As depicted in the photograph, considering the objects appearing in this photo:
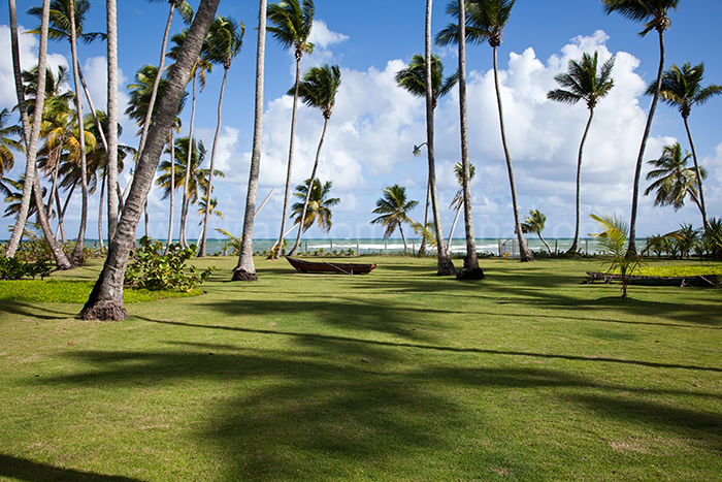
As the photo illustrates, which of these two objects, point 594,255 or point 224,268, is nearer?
point 224,268

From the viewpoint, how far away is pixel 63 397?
3.68 meters

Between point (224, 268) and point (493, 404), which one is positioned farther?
point (224, 268)

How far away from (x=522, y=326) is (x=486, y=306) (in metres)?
2.13

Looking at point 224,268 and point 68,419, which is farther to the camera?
point 224,268

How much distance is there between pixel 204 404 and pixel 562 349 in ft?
13.1

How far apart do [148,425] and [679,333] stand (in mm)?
6583

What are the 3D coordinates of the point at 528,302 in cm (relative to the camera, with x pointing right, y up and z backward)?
(341, -126, -948)

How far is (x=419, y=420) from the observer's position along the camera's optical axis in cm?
322

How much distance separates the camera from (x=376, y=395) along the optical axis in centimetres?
374

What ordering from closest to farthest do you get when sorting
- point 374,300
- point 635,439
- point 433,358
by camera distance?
point 635,439, point 433,358, point 374,300

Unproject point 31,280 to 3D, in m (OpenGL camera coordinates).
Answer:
(-8.68, -1.03, -12.28)

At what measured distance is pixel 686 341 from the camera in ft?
19.2

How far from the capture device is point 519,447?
282 cm

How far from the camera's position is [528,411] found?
3.44m

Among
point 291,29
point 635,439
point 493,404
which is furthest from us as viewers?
point 291,29

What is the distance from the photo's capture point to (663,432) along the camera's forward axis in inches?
120

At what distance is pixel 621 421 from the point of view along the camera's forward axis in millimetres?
3232

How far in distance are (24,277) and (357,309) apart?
11.3 m

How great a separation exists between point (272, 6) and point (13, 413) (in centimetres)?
2635

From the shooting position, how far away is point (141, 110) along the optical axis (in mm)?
29656

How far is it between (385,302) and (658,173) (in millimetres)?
33987

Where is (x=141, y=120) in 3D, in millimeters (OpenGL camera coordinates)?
(-14193, 7815, -30188)
